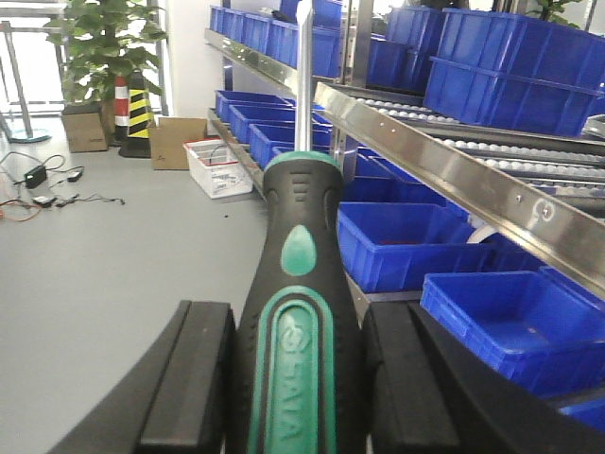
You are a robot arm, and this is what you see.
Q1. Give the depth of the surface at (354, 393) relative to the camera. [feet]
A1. 0.3 feet

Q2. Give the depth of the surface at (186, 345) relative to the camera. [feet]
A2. 0.3 feet

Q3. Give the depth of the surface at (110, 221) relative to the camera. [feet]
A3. 8.3 feet

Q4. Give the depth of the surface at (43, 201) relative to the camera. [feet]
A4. 8.8 feet

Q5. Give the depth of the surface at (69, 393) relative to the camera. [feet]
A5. 4.8 feet

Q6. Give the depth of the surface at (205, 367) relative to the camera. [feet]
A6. 0.3 feet

